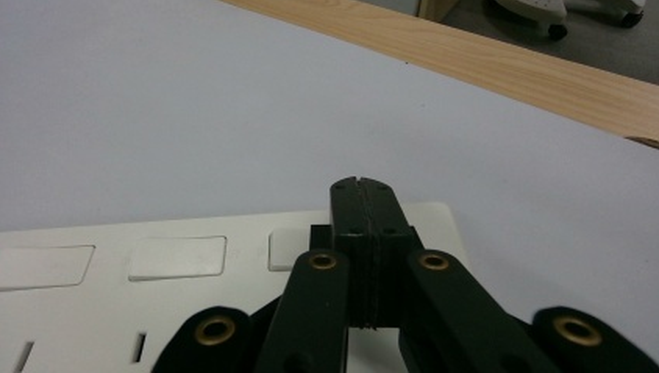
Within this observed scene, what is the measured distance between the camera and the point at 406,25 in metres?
0.280

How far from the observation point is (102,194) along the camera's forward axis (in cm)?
15.5

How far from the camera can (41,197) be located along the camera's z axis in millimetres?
154

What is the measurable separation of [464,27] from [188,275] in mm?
1604

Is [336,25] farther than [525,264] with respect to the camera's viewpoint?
Yes

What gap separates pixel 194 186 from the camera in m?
0.157

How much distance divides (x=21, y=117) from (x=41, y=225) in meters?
0.086

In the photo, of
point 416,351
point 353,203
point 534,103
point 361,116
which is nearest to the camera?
point 416,351

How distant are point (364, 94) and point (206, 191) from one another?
102 mm

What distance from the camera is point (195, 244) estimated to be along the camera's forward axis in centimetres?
11.1

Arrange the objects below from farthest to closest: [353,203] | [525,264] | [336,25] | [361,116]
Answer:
1. [336,25]
2. [361,116]
3. [525,264]
4. [353,203]

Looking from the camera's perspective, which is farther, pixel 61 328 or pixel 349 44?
pixel 349 44

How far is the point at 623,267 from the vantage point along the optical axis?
0.423ft

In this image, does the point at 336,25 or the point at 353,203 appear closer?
the point at 353,203

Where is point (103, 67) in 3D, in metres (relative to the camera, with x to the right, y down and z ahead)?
(-0.145, -0.077, 0.216)

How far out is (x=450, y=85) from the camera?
0.198 meters

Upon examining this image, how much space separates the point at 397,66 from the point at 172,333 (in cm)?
18.5

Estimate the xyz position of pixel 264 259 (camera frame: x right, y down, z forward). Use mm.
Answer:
(-20, 23, 108)

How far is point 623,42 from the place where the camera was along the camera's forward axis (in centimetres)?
131.9

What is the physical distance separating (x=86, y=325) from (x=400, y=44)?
257 millimetres

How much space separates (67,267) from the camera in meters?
0.107

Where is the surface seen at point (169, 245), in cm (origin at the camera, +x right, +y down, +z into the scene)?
(-5.2, 1.9, 11.1)
